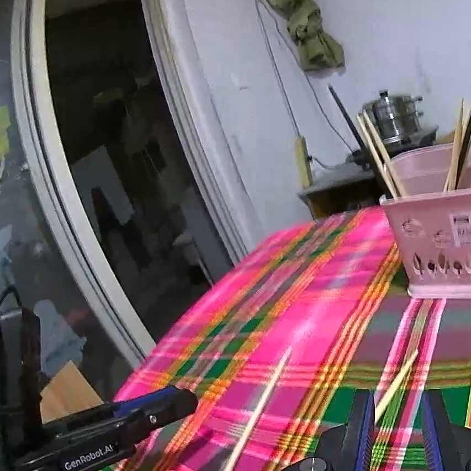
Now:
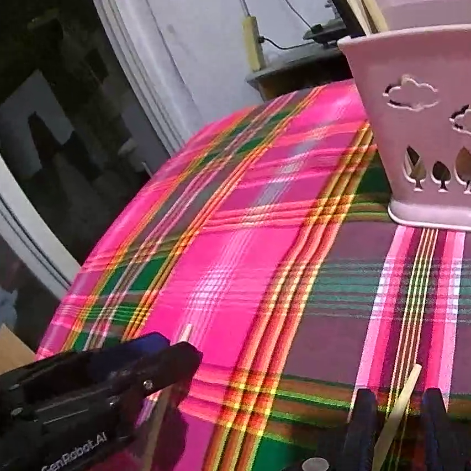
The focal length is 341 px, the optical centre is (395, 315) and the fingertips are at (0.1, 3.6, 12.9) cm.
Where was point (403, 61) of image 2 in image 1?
[408, 212]
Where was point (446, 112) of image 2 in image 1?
[430, 235]
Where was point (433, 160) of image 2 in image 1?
[427, 261]
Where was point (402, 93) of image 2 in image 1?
[409, 227]
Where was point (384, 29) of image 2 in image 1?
[402, 192]
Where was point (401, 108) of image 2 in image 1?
[409, 235]
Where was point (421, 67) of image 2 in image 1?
[416, 214]
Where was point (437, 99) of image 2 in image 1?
[425, 229]
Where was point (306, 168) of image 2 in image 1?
[360, 268]
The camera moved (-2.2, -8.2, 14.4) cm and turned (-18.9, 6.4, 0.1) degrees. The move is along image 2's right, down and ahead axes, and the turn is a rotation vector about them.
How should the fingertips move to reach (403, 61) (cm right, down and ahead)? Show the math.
Same point in image 1: (408, 212)
Lens distortion: large, but it has little effect on this depth
Without the rotation = (408, 212) rotated by (18.9, -6.4, -0.1) degrees = (368, 69)
Shift in x = 368 - 403 = -35 px
Pixels from centre = 368 - 395 = -27 px
Depth = (focal length * move right - pixels from centre * move ahead) / shift = (341 * (-2.2) - (-27) * 14.4) / (-35) = (-750.2 - (-388.8)) / (-35) = -361.4 / (-35) = 10.3 cm
Right of the camera ~ 0.3 cm
Down from the camera ~ -9.7 cm
Offset = (right, down, depth) - fingertips = (0.3, -9.7, 10.3) - (0.1, 3.6, 12.9) = (0.2, -13.3, -2.6) cm
Would closing now pinch that exact spot? no
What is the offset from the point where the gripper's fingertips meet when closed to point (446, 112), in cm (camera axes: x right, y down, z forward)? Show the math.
Same point in image 1: (430, 235)
Lens distortion: large, but it has little effect on this depth
Without the rotation = (430, 235) rotated by (18.9, -6.4, -0.1) degrees = (393, 102)
Shift in x = 393 - 446 = -53 px
Pixels from centre = 393 - 395 = -2 px
Depth = (focal length * move right - pixels from centre * move ahead) / shift = (341 * (-2.2) - (-2) * 14.4) / (-53) = (-750.2 - (-28.8)) / (-53) = -721.4 / (-53) = 13.6 cm
Right of the camera ~ 2.4 cm
Down from the camera ~ -9.3 cm
Offset = (right, down, depth) - fingertips = (2.4, -9.3, 13.6) - (0.1, 3.6, 12.9) = (2.3, -12.9, 0.7) cm
Would closing now pinch that exact spot? no
